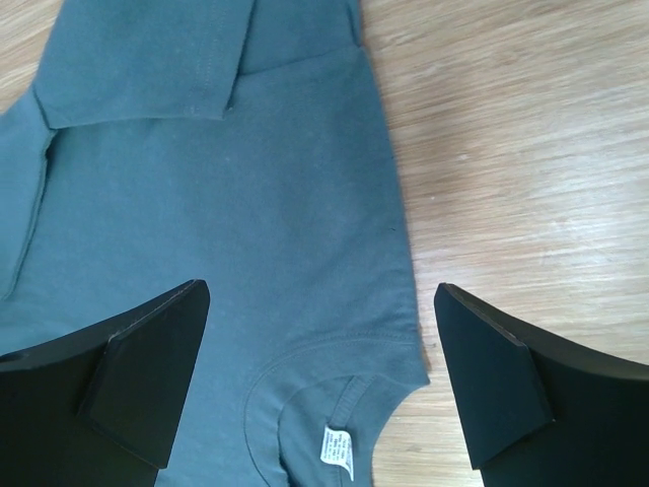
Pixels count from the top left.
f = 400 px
Hey, can you tell whether the cloth at pixel (x=204, y=141) is left or right of the gripper in this picture? left
With the white tag as the fixed target, is the cloth at pixel (x=204, y=141) moved down or up in the image? down
Suppose the gripper extends 5 cm forward. Do the fingertips end up short of the point level with the cloth at pixel (x=204, y=141)? (yes/no) yes
Versus the cloth at pixel (x=204, y=141), is the white tag further right or further left in the image? right
